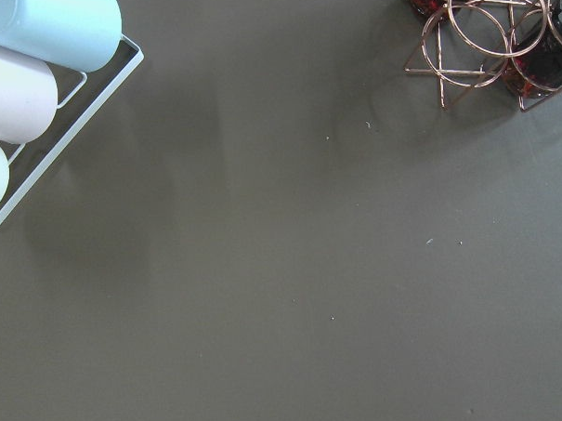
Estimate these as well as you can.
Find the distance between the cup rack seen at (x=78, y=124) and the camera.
43 cm
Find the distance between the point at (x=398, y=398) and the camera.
42 cm
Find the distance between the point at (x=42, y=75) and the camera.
34 cm
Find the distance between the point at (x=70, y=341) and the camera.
41 cm
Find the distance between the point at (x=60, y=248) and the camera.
42 cm
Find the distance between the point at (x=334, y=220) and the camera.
44 cm
